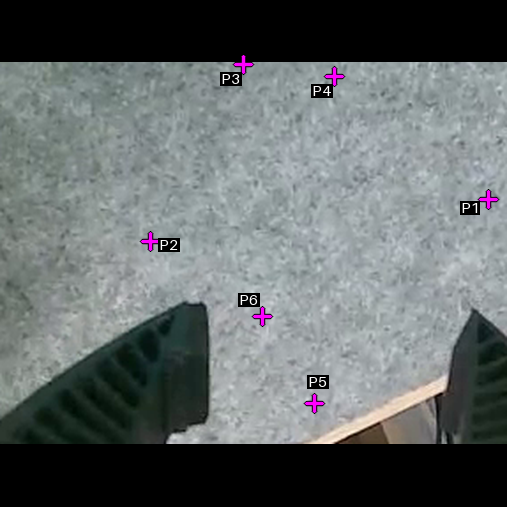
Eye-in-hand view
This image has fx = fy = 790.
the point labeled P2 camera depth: 24.6 cm.
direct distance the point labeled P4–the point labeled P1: 6.5 cm.
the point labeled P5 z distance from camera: 27.3 cm.
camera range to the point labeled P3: 23.0 cm.
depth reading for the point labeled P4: 23.4 cm.
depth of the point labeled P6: 25.9 cm.
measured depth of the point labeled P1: 25.3 cm.
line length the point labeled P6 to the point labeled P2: 4.4 cm.
